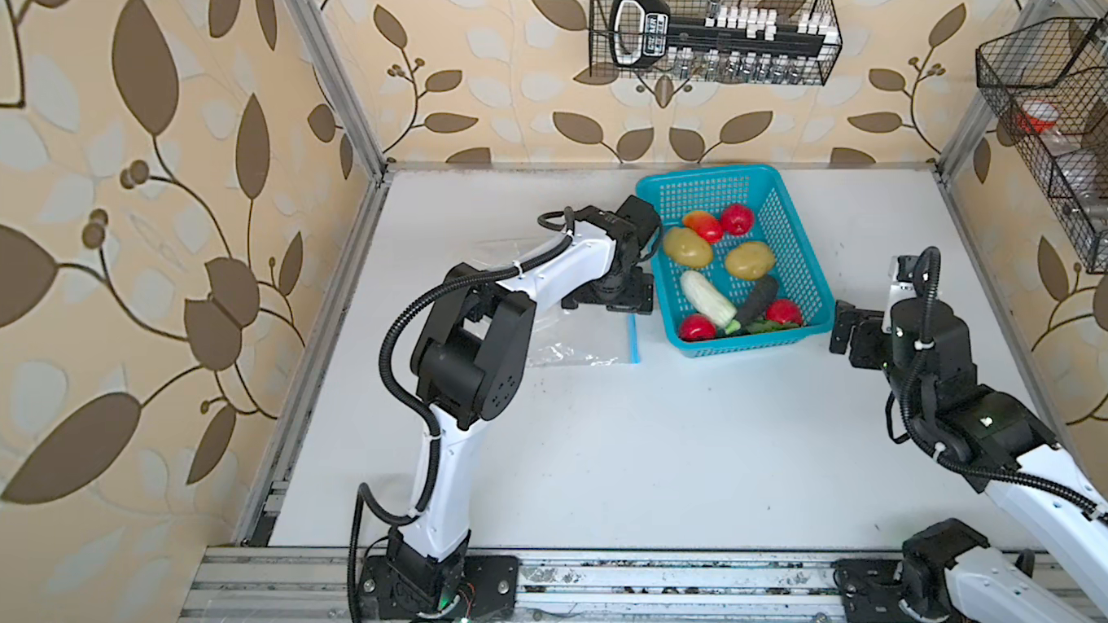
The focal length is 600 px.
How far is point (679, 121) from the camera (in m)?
1.176
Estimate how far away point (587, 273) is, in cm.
67.7
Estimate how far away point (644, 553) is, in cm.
78.3
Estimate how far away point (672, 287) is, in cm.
104.7
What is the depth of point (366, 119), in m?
1.178
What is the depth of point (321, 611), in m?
0.739
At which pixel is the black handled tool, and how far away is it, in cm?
(643, 28), 84.7 cm
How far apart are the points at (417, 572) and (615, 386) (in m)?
0.375
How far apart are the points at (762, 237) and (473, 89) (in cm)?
60.0
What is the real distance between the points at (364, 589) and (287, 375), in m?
0.377
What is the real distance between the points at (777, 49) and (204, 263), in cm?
82.3
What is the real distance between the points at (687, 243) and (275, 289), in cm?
66.5
